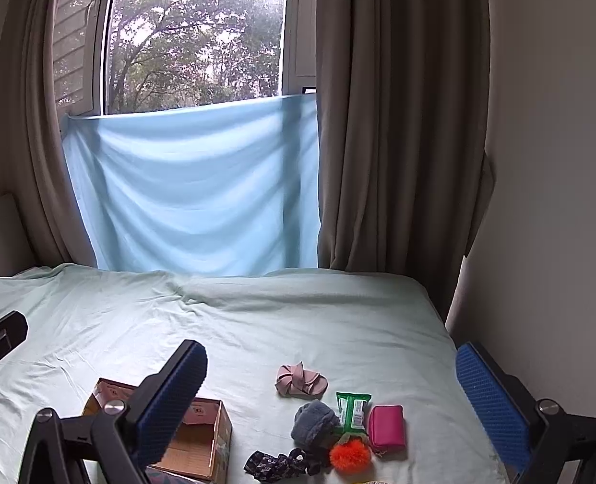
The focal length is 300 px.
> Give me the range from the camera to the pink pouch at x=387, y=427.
18.4 inches
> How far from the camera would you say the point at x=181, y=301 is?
35.5 inches
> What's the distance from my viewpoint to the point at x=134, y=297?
36.5 inches
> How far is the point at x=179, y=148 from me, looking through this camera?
42.3 inches
